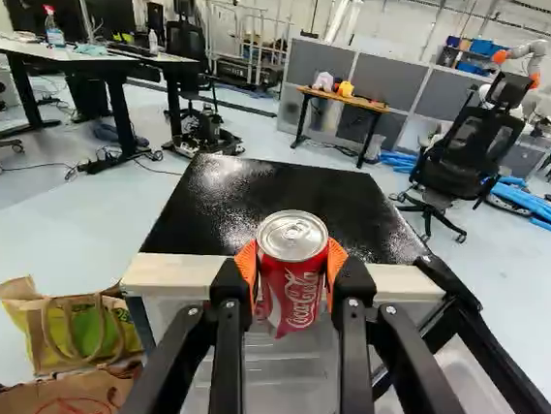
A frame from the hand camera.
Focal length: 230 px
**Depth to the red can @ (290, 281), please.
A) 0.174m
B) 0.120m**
A)

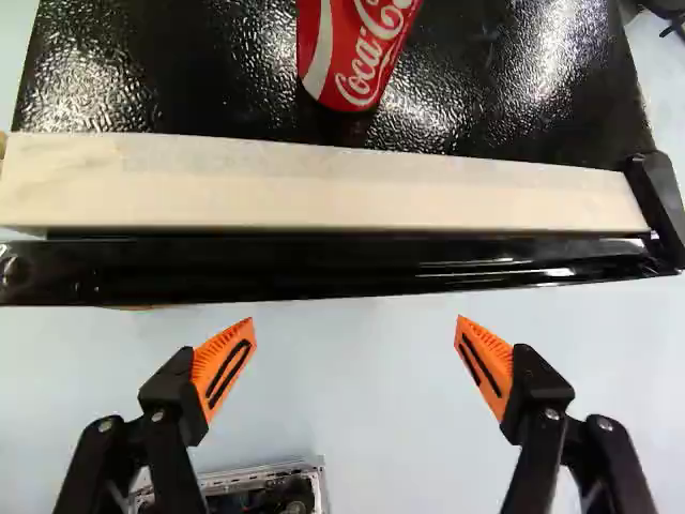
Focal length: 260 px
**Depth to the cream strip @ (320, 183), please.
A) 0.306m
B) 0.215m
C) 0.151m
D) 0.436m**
C)

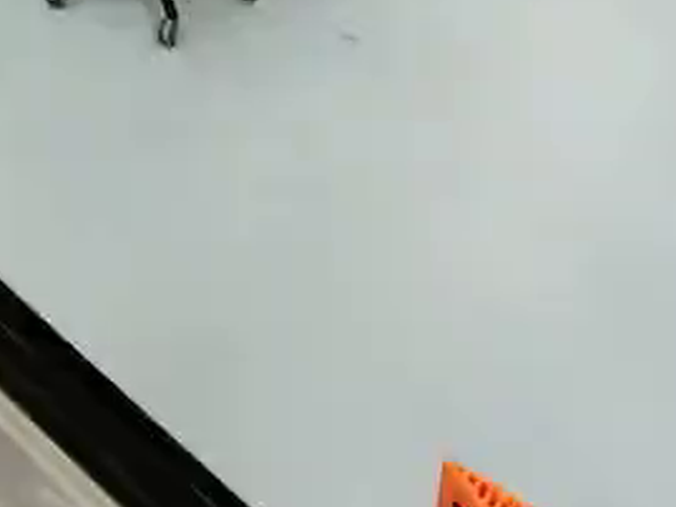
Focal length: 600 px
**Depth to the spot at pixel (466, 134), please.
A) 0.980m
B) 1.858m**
B)

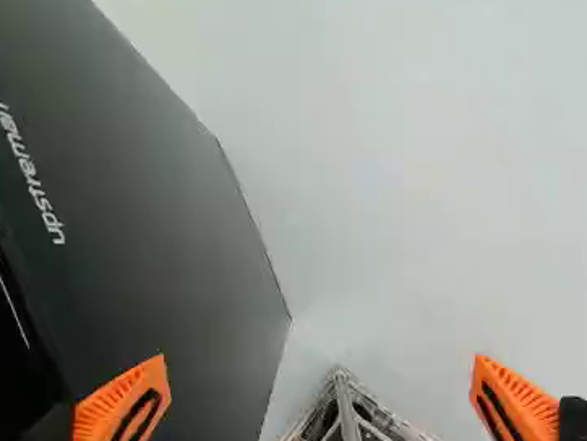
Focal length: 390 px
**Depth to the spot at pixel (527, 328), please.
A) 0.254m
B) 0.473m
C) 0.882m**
C)

